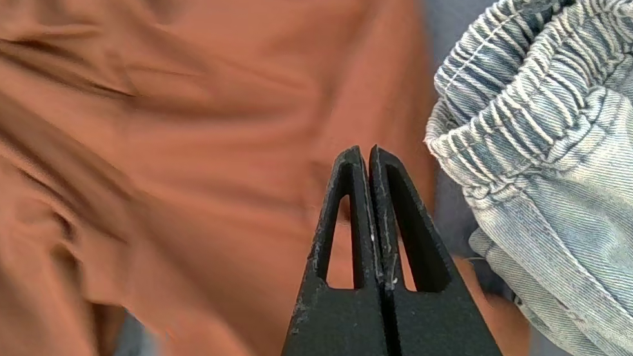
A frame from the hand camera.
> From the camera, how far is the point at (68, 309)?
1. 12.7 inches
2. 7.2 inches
1. 12.7 inches
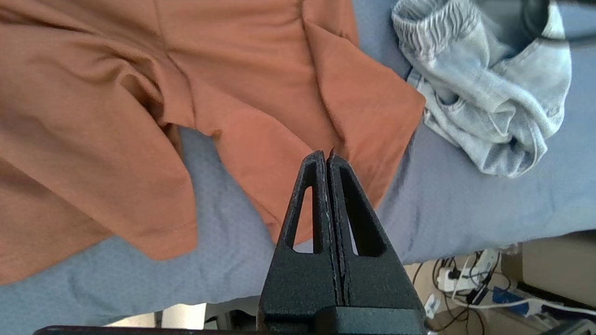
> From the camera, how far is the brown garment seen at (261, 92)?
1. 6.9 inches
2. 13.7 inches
2. 13.7 inches
